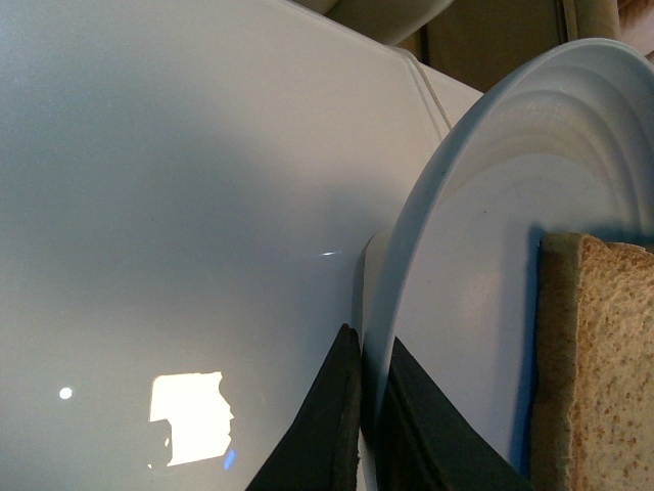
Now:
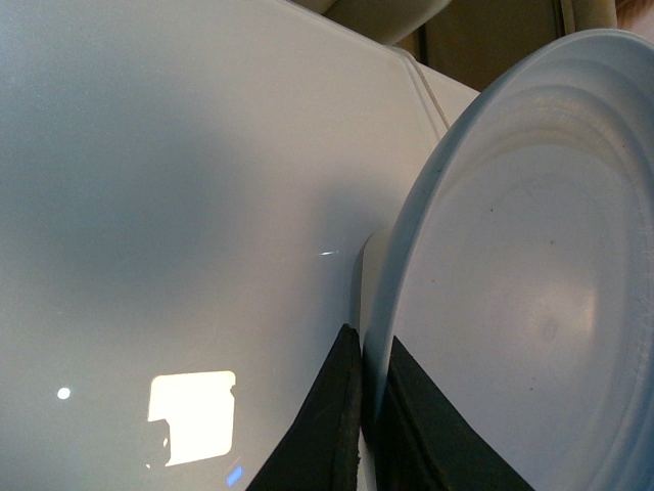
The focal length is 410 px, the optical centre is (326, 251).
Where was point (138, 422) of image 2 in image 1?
[140, 423]
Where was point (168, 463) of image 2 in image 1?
[169, 463]
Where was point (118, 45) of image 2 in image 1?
[120, 46]
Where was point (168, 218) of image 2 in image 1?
[170, 219]
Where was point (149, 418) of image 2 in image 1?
[151, 419]
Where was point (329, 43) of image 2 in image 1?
[331, 43]
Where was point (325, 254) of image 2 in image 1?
[327, 254]
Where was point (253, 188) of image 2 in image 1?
[255, 189]
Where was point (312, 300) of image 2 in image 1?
[313, 301]
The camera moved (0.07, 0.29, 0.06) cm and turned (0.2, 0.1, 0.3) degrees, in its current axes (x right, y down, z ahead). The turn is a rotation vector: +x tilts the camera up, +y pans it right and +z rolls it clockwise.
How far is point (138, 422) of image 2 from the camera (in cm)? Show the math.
Same point in image 1: (140, 423)
Lens distortion: small
Corrected for the turn = (140, 423) rotated by (-0.2, -0.1, -0.3) degrees = (140, 426)
Disparity in y = 426 − 422 = 4 px, too small to triangulate
Depth by eye ≈ 32.3 cm
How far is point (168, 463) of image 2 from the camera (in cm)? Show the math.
Same point in image 1: (169, 463)
Lens distortion: small
Corrected for the turn = (169, 463) rotated by (-0.2, -0.1, -0.3) degrees = (169, 466)
Disparity in y = 466 − 463 = 3 px, too small to triangulate
Depth by eye ≈ 33.1 cm
